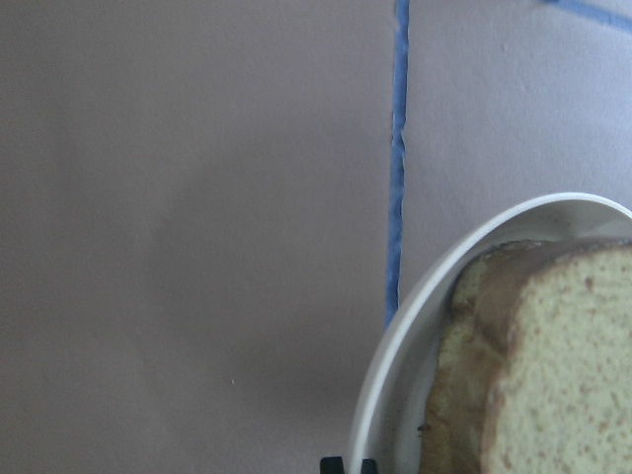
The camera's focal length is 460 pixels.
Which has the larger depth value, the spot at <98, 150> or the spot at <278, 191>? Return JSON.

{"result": "spot at <278, 191>"}

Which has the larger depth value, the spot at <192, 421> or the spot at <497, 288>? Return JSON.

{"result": "spot at <192, 421>"}

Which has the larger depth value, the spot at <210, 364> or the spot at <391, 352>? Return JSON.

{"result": "spot at <210, 364>"}

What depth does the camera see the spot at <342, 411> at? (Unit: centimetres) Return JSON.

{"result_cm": 26.2}

